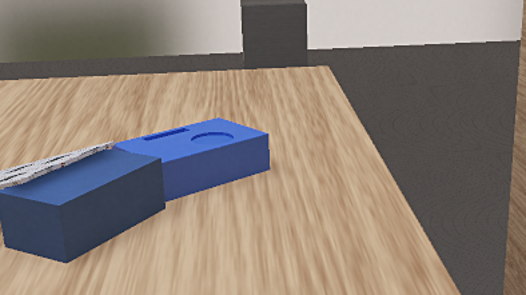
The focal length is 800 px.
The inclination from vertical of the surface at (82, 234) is 0°.
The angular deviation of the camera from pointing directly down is 72°.
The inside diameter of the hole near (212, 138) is 4 centimeters.
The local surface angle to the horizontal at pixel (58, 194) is 0°.
